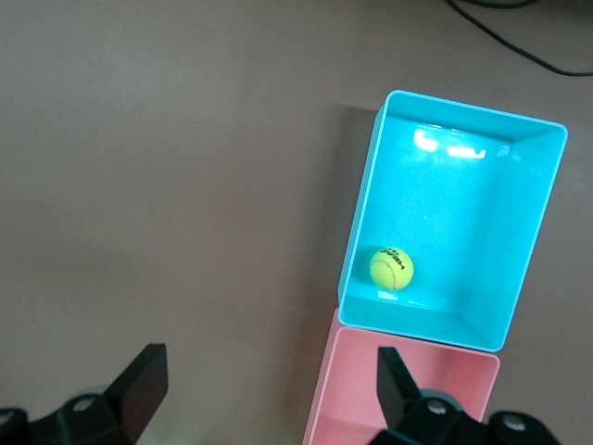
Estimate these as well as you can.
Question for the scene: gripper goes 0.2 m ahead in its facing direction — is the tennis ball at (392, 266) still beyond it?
Yes

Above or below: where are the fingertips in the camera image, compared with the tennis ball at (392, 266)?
Below

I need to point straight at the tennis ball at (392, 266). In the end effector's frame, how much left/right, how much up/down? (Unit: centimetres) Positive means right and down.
(15.2, 4.5)

